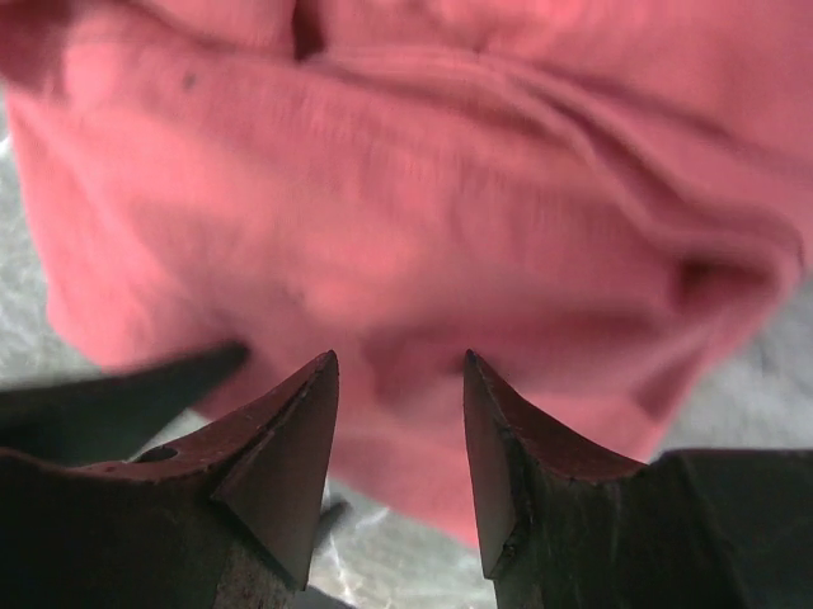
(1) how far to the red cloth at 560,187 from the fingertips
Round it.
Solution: About 7 cm from the red cloth at 560,187.
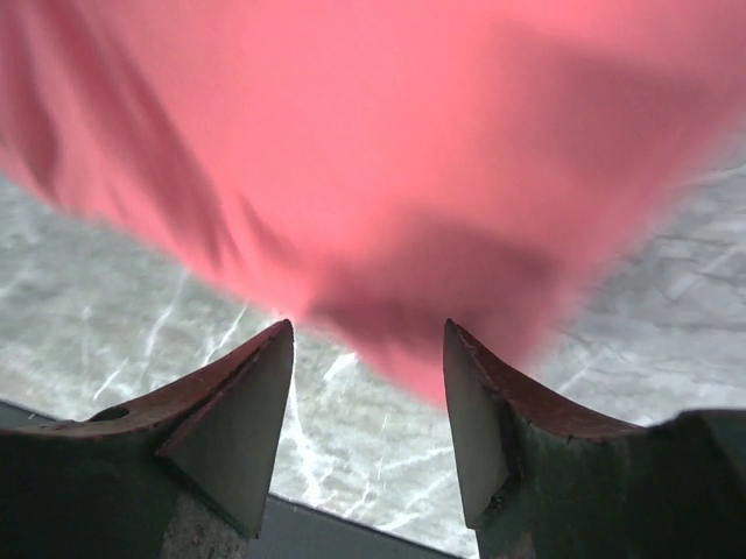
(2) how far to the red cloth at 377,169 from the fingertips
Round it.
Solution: About 6 cm from the red cloth at 377,169.
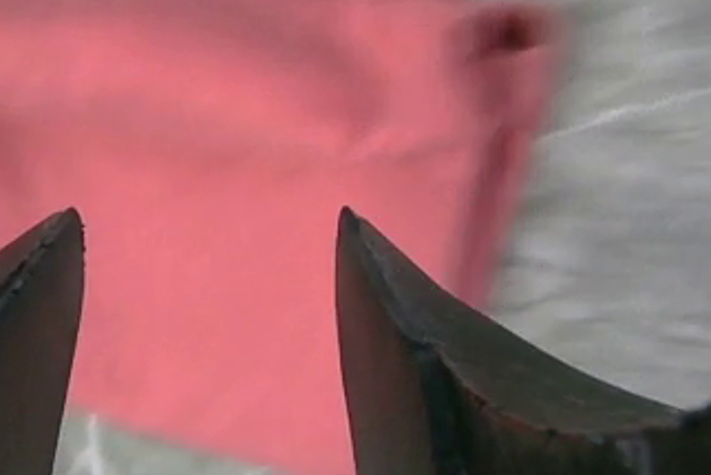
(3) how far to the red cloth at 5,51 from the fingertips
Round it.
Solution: About 14 cm from the red cloth at 5,51.
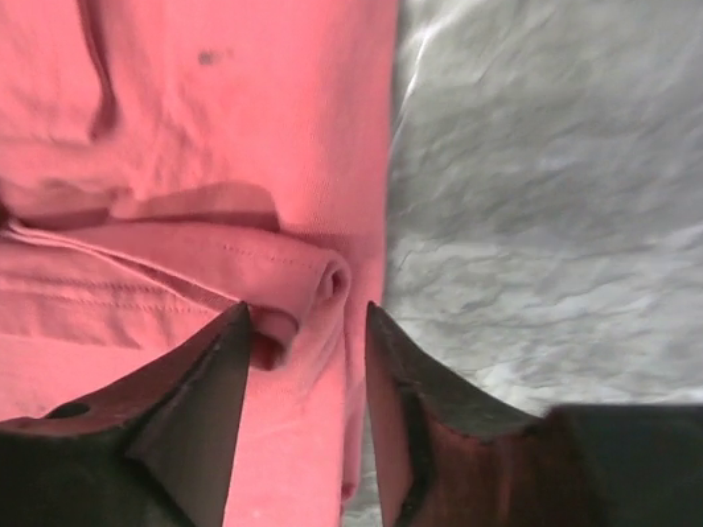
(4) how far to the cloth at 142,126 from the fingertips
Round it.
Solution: About 8 cm from the cloth at 142,126.
